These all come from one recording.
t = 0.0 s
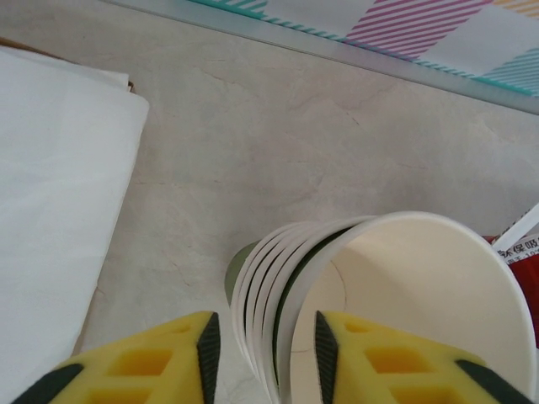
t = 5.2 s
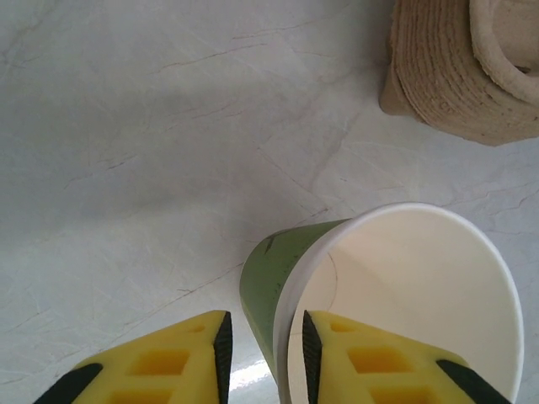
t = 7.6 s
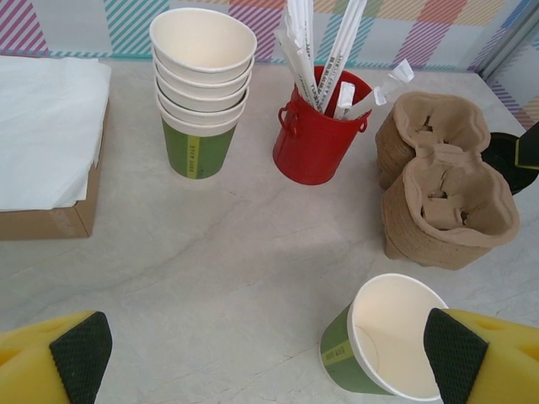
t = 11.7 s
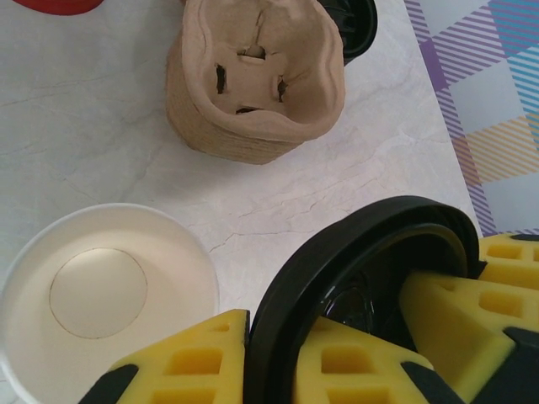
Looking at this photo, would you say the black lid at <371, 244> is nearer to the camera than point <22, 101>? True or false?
true
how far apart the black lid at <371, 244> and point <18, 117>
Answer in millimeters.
253 millimeters
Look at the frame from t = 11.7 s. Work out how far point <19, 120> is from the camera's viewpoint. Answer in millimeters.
223 millimeters
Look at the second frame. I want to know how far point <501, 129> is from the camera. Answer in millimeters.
168 millimeters
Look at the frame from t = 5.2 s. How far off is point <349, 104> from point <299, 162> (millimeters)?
54 millimeters
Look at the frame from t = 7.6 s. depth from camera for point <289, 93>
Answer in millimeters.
534 millimeters
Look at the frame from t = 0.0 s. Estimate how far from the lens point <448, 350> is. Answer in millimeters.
66 millimeters
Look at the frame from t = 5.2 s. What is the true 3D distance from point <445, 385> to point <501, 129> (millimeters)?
161 millimeters
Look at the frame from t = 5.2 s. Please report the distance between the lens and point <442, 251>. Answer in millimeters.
123 millimeters
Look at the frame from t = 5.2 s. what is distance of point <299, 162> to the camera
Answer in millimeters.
207 millimeters
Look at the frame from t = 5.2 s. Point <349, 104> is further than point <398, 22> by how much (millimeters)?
42 millimeters
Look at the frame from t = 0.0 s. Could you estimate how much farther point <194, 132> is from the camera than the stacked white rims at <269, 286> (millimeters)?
162 millimeters
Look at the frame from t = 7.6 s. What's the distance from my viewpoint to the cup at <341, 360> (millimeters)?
263 millimeters
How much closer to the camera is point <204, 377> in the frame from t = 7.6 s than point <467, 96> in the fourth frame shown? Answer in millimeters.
250 millimeters
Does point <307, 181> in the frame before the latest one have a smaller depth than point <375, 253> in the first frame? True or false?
false
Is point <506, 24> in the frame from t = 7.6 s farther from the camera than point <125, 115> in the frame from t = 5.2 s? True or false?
true
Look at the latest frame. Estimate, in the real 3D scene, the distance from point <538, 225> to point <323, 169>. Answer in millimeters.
403 millimeters
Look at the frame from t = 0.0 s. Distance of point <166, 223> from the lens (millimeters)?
264 millimeters
